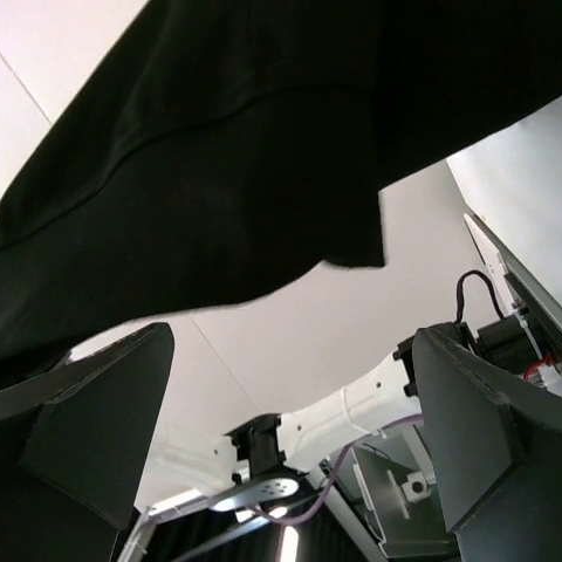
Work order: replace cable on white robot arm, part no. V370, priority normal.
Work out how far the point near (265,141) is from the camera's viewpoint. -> 16.8 centimetres
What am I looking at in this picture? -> A piece of black fabric hangs across the view above two dark gripper fingers, with a white robotic arm, cables and pale panels behind it.
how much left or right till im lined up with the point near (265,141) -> Left by 1.1 centimetres
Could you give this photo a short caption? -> Black fabric above a robot gripper
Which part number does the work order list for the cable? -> The work order lists part number V370.
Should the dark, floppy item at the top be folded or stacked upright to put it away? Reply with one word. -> Folded
